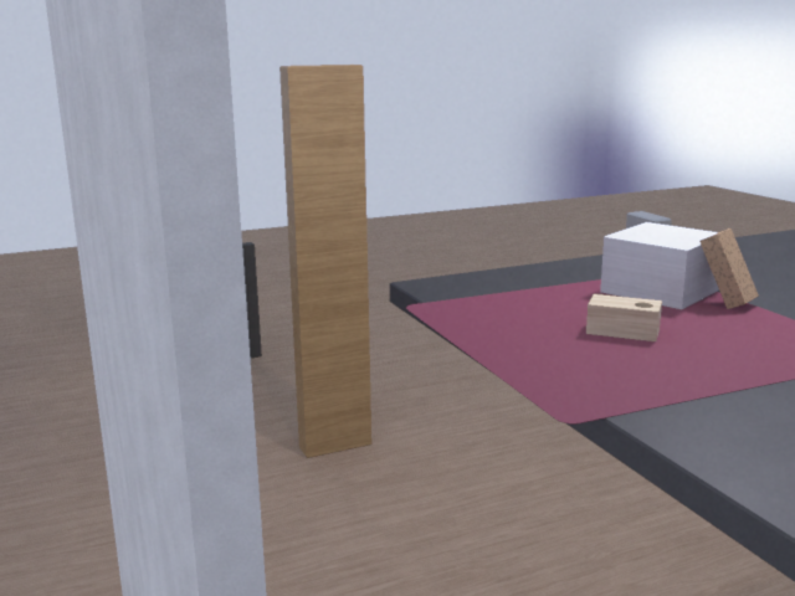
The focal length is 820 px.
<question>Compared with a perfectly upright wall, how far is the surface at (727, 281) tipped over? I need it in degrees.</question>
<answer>1</answer>
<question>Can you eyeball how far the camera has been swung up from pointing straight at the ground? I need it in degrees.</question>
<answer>73</answer>
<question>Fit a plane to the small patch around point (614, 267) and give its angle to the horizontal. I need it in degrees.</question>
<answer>90</answer>
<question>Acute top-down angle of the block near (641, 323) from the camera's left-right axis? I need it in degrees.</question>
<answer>22</answer>
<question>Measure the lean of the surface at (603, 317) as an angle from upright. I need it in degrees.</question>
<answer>0</answer>
